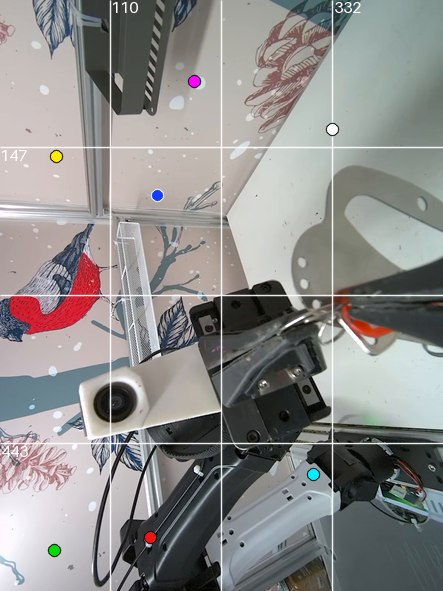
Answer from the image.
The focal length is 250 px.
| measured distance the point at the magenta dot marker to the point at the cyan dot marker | 78.4 centimeters |
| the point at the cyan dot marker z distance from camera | 38.6 centimeters |
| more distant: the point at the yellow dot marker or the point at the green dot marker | The point at the yellow dot marker |
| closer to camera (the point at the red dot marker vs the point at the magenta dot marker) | The point at the red dot marker |
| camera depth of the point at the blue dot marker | 81.1 centimeters |
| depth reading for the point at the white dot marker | 51.7 centimeters |
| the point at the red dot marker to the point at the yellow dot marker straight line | 77.5 centimeters |
